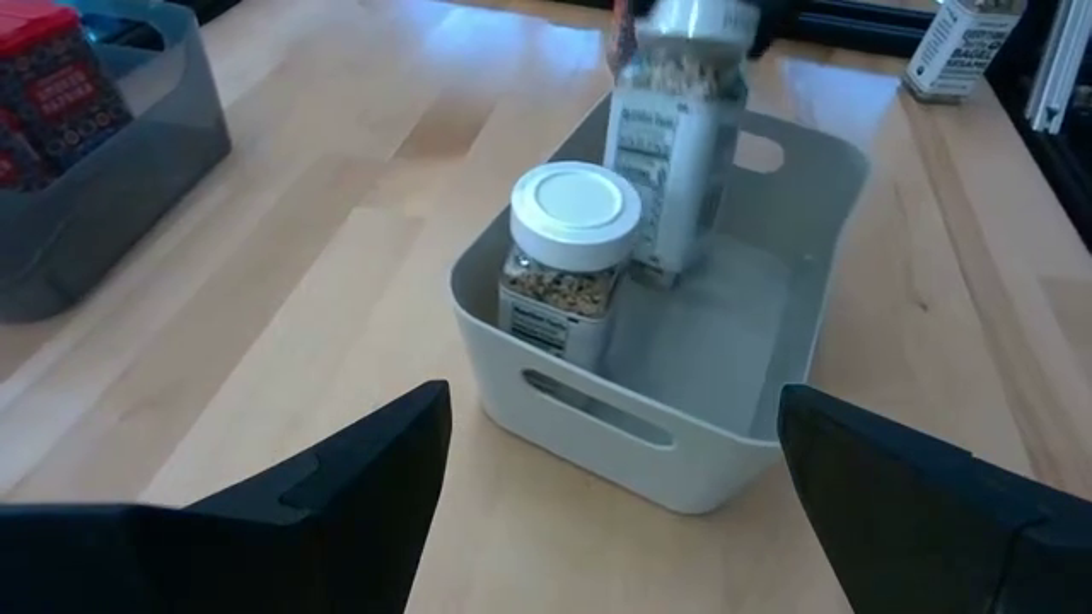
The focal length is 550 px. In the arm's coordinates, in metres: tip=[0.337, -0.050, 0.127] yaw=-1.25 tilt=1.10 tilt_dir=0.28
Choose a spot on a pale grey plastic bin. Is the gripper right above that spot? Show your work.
Pale grey plastic bin: at (685, 469)
Spot straight below the gripper: (551, 606)
Offset right in the image ≈ 0.045 m
Offset up in the image ≈ 0.034 m
Image right, in the arm's axes = (cos(yaw), sin(yaw)) = (cos(-1.25), sin(-1.25)) = (0.315, -0.949)
Image up, in the arm's axes = (-sin(yaw), cos(yaw)) = (0.949, 0.315)
Move = offset right × image right + offset up × image up = 0.045 × (0.315, -0.949) + 0.034 × (0.949, 0.315) = (0.046, -0.032) m
Target = tip + move = (0.337, -0.050) + (0.046, -0.032) = (0.383, -0.082) m
Distance to move = √(0.046² + (-0.032)²) = 0.056 m
Lined up (within 0.02 m)? 0.056 ≥ 0.02, so no
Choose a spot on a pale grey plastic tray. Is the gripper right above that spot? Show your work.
Pale grey plastic tray: at (777, 307)
Spot straight below the gripper: (551, 606)
Offset right in the image ≈ 0.126 m
Offset up in the image ≈ 0.151 m
Image right, in the arm's axes = (cos(yaw), sin(yaw)) = (cos(-1.25), sin(-1.25)) = (0.315, -0.949)
Image up, in the arm's axes = (-sin(yaw), cos(yaw)) = (0.949, 0.315)
Move = offset right × image right + offset up × image up = 0.126 × (0.315, -0.949) + 0.151 × (0.949, 0.315) = (0.183, -0.072) m
Target = tip + move = (0.337, -0.050) + (0.183, -0.072) = (0.520, -0.122) m
Distance to move = √(0.183² + (-0.072)²) = 0.197 m
Lined up (within 0.02 m)? 0.197 ≥ 0.02, so no
